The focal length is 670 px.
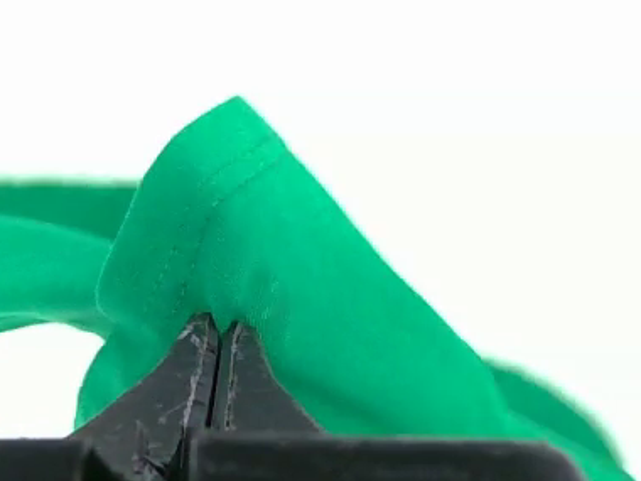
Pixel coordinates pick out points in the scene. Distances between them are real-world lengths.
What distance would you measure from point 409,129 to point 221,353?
37.1cm

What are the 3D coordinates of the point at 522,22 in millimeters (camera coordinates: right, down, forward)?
(119, -130, 413)

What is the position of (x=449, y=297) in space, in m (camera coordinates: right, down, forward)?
(0.088, 0.040, 0.469)

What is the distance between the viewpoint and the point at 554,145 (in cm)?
51.7

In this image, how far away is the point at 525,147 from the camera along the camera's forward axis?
1.661 feet

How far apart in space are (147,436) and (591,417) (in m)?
0.495

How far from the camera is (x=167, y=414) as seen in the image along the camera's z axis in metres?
0.088

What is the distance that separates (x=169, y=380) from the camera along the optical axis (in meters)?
0.102

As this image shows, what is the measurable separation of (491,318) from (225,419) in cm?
41.7

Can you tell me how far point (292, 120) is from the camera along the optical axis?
0.433 meters

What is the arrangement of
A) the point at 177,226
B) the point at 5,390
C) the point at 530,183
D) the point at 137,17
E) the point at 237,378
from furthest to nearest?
the point at 530,183
the point at 137,17
the point at 5,390
the point at 177,226
the point at 237,378

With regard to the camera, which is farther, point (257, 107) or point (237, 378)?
point (257, 107)

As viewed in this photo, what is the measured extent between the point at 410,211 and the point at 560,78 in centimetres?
12.8

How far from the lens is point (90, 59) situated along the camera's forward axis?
38.4cm

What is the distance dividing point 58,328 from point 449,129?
0.296 meters

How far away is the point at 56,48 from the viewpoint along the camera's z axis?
0.377 metres

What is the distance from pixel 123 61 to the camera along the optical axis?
1.285 feet

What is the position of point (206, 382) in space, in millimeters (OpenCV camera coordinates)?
(-18, 22, 103)

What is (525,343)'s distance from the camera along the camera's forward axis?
49.2 centimetres

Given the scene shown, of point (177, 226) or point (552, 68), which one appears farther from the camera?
point (552, 68)

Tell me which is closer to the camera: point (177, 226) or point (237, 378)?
point (237, 378)

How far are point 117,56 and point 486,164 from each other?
0.875 ft

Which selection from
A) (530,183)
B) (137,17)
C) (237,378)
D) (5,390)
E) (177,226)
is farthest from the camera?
(530,183)
